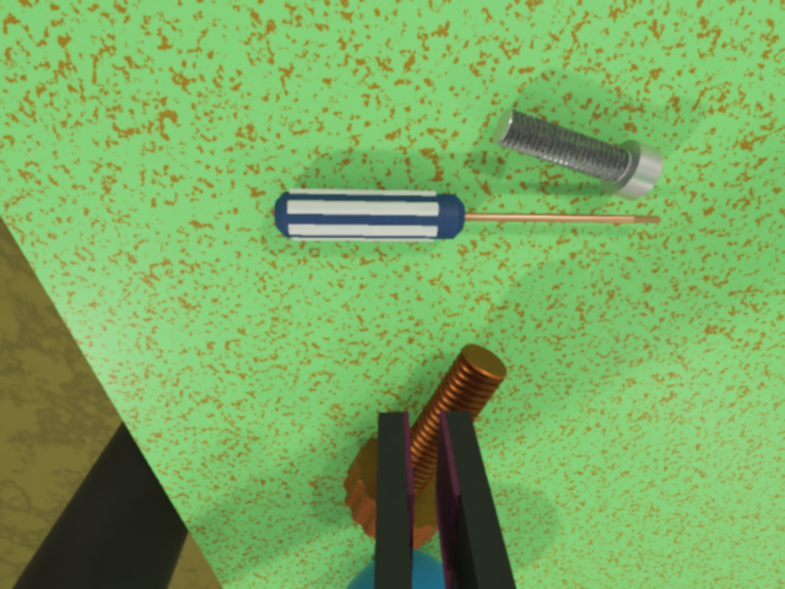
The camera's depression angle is 61°.
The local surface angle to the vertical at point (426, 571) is 29°.
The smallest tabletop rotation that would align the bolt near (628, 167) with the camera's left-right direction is 18°.
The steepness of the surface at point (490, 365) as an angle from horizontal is 90°.
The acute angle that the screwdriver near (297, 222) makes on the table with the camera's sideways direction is 2°.
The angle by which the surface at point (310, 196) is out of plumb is 22°.
